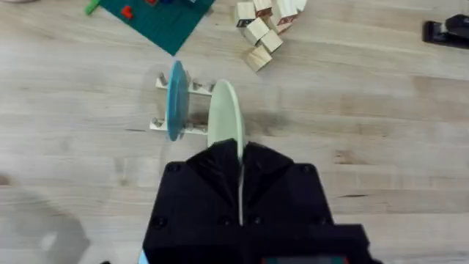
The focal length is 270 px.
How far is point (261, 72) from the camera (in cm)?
48.1
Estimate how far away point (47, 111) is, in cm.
41.4
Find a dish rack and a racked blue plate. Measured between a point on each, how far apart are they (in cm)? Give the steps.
Dish rack: at (196, 131), depth ≈ 43.8 cm
Racked blue plate: at (176, 99), depth ≈ 33.9 cm
Difference across the image ≈ 4.3 cm
Depth difference = 43.8 - 33.9 = 9.9 cm
Straight-line distance = sqrt(difference across the image^2 + depth difference^2) = sqrt(4.3^2 + 9.9^2) = 10.8 cm
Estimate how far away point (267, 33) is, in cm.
45.5
